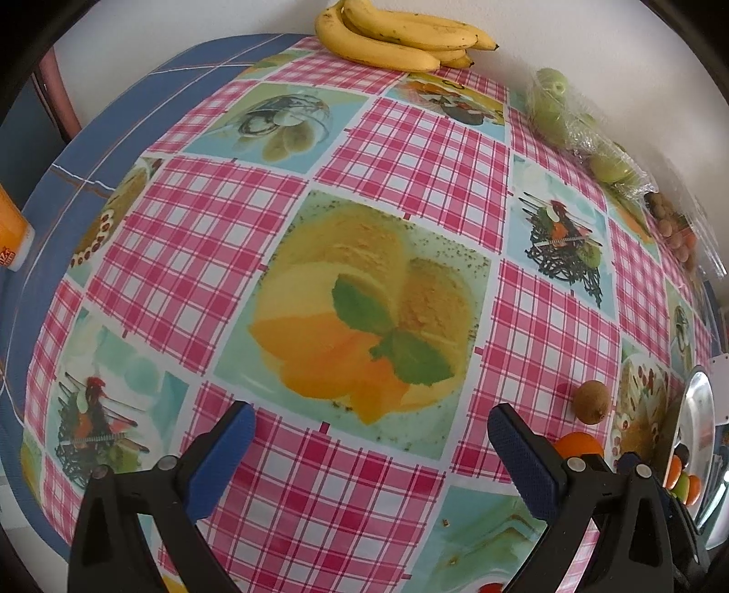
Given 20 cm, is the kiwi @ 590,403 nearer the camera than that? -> Yep
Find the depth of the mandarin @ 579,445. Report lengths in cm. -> 10.3 cm
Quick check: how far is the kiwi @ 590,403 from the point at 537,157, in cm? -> 21.7 cm
